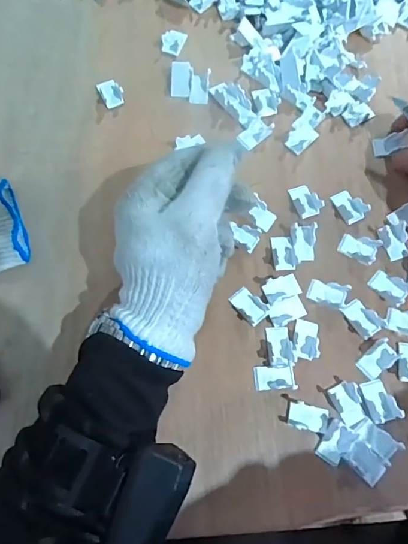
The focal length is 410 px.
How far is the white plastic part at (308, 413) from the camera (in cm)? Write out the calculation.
Opposite edges: (286, 409), (328, 423)
Real span ≈ 3.4 cm
Span in pixels = √((328 - 286)² + (423 - 409)²) = 44 px
Depth = focal length · real span / span in pixels = 410 · 3.4 / 44 = 31.7 cm
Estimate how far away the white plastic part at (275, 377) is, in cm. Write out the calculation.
Opposite edges: (254, 378), (294, 377)
Real span ≈ 3.1 cm
Span in pixels = √((294 - 254)² + (378 - 377)²) = 40 px
Depth = focal length · real span / span in pixels = 410 · 3.1 / 40 = 31.8 cm
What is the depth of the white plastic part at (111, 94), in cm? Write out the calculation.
Opposite edges: (106, 80), (117, 107)
Real span ≈ 2.7 cm
Span in pixels = √((117 - 106)² + (107 - 80)²) = 29 px
Depth = focal length · real span / span in pixels = 410 · 2.7 / 29 = 38.2 cm
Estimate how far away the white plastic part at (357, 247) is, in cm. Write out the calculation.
Opposite edges: (338, 243), (376, 258)
Real span ≈ 3.4 cm
Span in pixels = √((376 - 338)² + (258 - 243)²) = 41 px
Depth = focal length · real span / span in pixels = 410 · 3.4 / 41 = 34.0 cm
